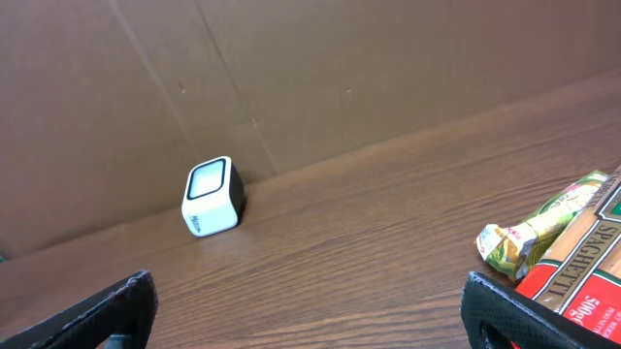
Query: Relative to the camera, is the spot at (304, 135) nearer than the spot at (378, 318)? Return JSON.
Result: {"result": false}
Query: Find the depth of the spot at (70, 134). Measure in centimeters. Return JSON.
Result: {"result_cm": 67.0}
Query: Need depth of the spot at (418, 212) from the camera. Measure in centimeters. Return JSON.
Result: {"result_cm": 39.6}
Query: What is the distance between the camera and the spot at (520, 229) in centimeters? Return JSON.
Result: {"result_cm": 25.2}
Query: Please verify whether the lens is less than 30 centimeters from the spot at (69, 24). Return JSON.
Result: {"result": false}
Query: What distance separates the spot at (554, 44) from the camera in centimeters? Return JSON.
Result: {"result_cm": 53.1}
